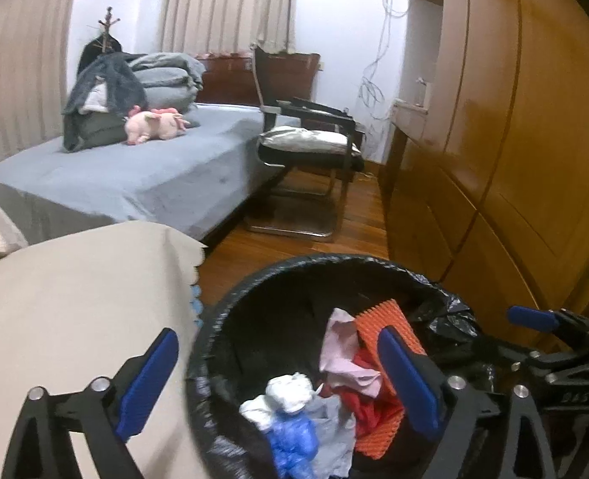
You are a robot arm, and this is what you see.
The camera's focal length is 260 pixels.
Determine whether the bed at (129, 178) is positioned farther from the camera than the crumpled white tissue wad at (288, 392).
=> Yes.
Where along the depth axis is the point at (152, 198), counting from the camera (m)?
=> Approximately 0.650 m.
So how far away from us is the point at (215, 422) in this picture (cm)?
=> Approximately 15.4 cm.
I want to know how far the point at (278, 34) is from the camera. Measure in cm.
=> Approximately 179.9 cm.
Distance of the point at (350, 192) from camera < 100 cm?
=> No.
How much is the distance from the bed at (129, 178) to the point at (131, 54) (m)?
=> Approximately 1.066 m.
